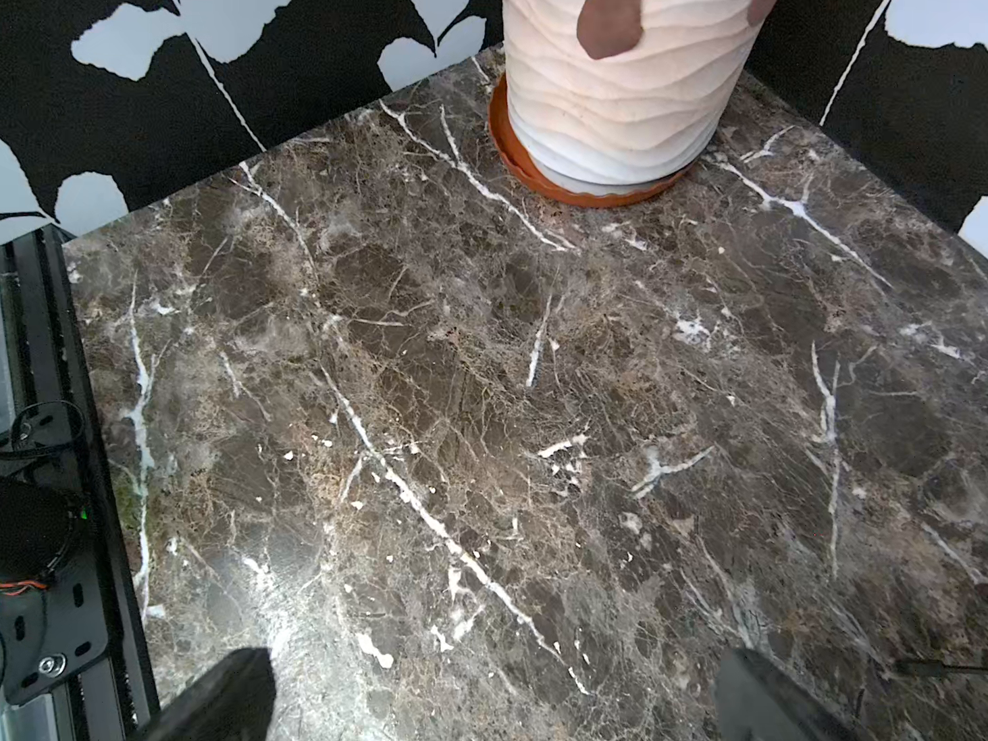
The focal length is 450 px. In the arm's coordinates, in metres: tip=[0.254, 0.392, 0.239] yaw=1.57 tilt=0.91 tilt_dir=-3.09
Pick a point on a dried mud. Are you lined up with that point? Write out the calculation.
Dried mud: at (608, 26)
Going straight down, the gripper lands at: (516, 649)
Gap right in the image: about 0.070 m
Gap up in the image: about 0.332 m
Image right, in the arm's axes = (cos(yaw), sin(yaw)) = (cos(1.57), sin(1.57)) = (0.001, 1.000)
Image up, in the arm's axes = (-sin(yaw), cos(yaw)) = (-1.000, 0.001)
Move = gap right * image right + gap up * image up = 0.070 * (0.001, 1.000) + 0.332 * (-1.000, 0.001) = (-0.332, 0.070) m
Goal = tip + move = (0.254, 0.392) + (-0.332, 0.070) = (-0.078, 0.462) m
Length of the move = sqrt((-0.332)^2 + 0.070^2) = 0.339 m
Lined up (within 0.02 m)? 0.339 >= 0.02, so no
